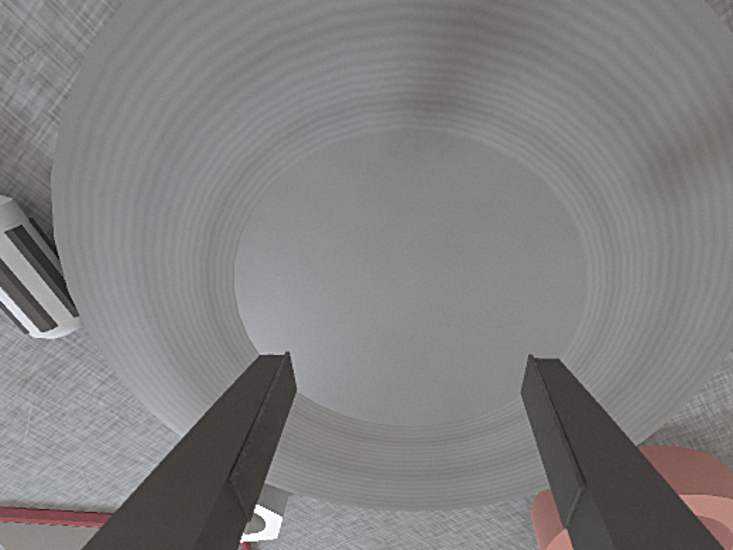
**Can you tell me whether pixel (89,509) or the plate located at (415,187) is closer to the camera? Reply in plain English.**
Pretty sure it's the plate located at (415,187).

**Estimate the camera's range to pixel (10,13). Roughly is fine. Reply in plain English.**
Depth: 11 centimeters.

**what is distance of pixel (13,144) to the camera
Roughly is fine. Reply in plain English.**
The depth is 13 centimeters.

**How much distance separates the camera from pixel (60,320)? Roughly is fine. Reply in plain English.**
14 centimeters from the camera.

**Given pixel (297,209) and pixel (45,431), return the one farther from the camera. Reply in plain English.**
Pixel (45,431) is the more distant one.

**please estimate depth for pixel (106,321)
Roughly is fine. Reply in plain English.**
Looks like 14 centimeters.

**How distant is pixel (45,431) from the plate located at (415,187)? Roughly is fine. Reply in plain English.**
Just about 22 centimeters.

